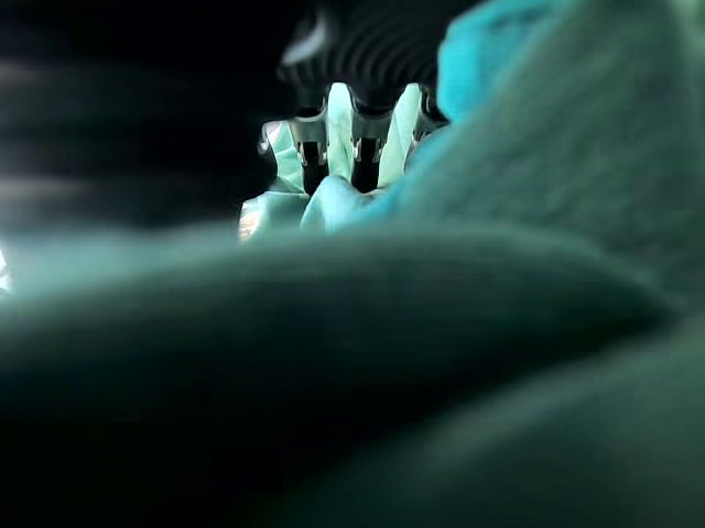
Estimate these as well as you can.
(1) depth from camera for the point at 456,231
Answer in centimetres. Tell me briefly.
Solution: Seen from the camera, the point at 456,231 lies at a depth of 5.6 cm.
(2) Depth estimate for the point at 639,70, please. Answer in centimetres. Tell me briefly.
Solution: The z-distance from the camera to the point at 639,70 is 6.0 cm.
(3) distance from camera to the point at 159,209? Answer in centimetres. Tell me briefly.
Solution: The z-distance from the camera to the point at 159,209 is 6.3 cm.
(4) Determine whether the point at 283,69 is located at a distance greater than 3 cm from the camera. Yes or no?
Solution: yes
